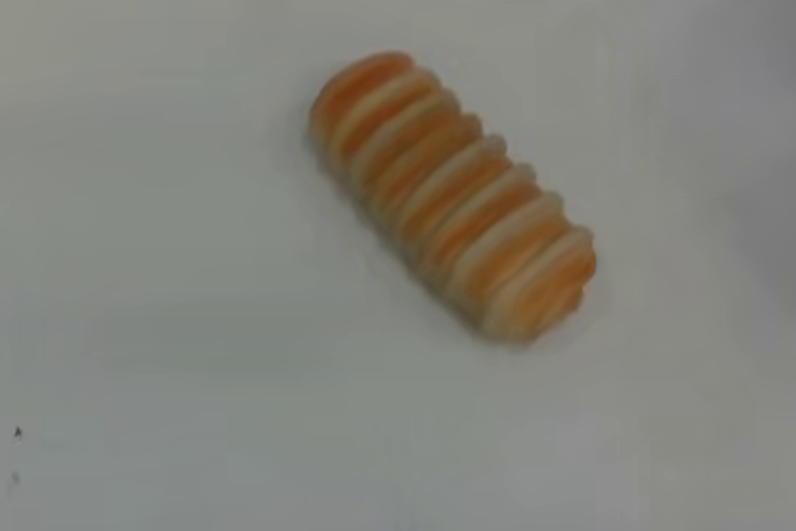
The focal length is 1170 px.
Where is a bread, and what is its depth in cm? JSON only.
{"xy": [454, 195], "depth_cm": 48.8}
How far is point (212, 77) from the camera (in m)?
0.55
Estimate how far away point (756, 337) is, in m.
0.51
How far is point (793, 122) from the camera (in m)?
0.55
